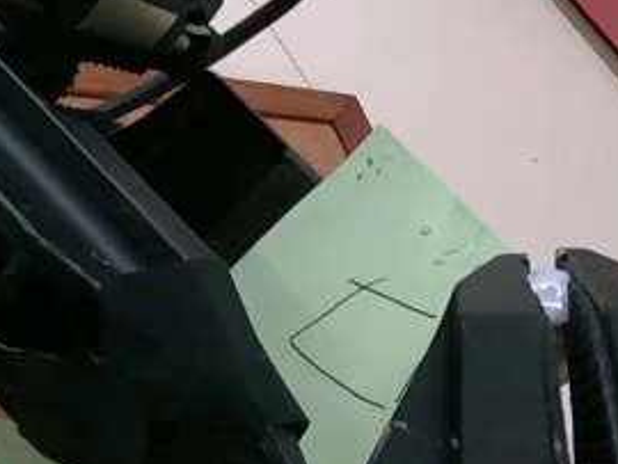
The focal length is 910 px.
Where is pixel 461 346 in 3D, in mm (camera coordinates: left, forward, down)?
(-13, 73, 9)

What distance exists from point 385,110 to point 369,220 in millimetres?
278

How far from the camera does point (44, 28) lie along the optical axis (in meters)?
0.129

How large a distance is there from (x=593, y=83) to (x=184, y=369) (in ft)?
1.627

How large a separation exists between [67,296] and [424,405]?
4.5 centimetres

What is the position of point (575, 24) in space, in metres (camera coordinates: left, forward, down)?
(-0.184, 0.598, -0.144)

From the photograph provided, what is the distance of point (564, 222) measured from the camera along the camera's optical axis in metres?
0.417

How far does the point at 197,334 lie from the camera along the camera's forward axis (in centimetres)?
9.9

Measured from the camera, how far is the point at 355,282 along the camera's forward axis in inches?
5.23

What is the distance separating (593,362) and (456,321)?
0.040 feet

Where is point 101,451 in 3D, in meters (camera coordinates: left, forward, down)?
(0.023, 0.106, 0.025)

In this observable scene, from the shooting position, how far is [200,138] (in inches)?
6.80

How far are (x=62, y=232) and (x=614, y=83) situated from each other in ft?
1.704

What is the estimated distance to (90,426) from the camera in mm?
105

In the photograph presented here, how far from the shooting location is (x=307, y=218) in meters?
0.139

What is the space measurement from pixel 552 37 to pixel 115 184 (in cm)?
50.6

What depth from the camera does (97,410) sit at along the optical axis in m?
0.104

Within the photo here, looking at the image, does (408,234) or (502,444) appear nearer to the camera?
(502,444)

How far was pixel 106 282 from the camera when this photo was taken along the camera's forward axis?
3.86 inches
